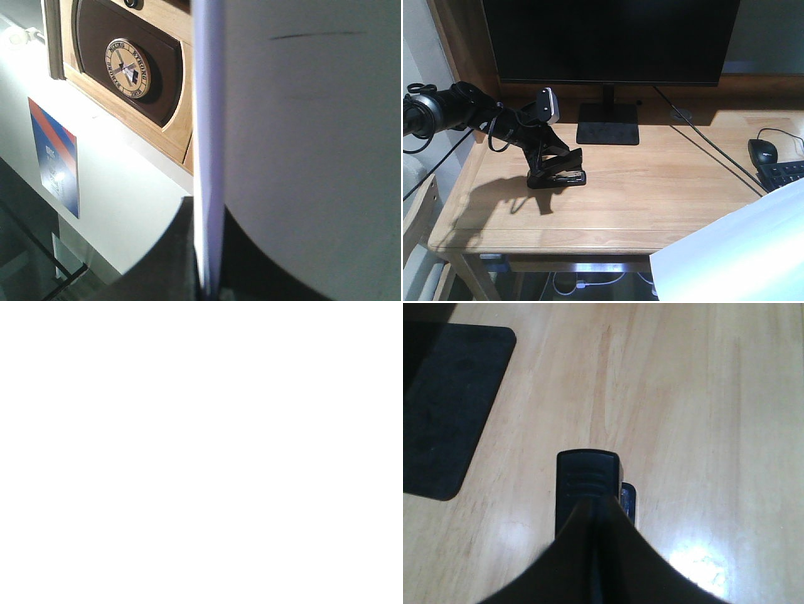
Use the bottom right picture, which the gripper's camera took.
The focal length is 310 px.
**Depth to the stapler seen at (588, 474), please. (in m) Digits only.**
0.157

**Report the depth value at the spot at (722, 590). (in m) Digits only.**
0.194

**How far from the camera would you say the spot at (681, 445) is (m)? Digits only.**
0.241

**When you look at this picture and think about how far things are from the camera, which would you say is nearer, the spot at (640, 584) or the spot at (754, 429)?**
spot at (640, 584)

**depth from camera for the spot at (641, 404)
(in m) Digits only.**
0.262

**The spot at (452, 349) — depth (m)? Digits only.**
0.327

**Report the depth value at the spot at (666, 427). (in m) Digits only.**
0.249

